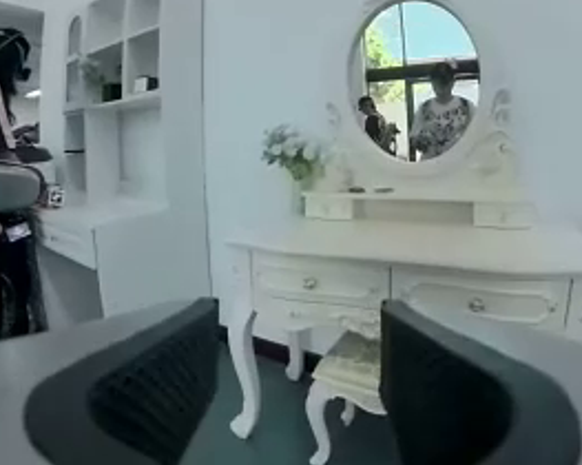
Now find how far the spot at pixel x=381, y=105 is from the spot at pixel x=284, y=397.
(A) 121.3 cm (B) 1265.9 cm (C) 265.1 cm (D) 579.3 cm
(A) 121.3 cm
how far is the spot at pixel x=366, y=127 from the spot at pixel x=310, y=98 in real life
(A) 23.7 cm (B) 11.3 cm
(A) 23.7 cm
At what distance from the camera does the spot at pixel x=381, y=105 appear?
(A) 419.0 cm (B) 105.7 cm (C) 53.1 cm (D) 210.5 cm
(B) 105.7 cm
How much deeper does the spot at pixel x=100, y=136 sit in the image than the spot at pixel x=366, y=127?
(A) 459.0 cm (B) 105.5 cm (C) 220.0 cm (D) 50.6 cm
(D) 50.6 cm
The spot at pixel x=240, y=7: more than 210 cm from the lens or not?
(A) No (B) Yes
(A) No
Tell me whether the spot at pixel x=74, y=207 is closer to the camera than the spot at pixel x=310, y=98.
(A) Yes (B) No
(B) No
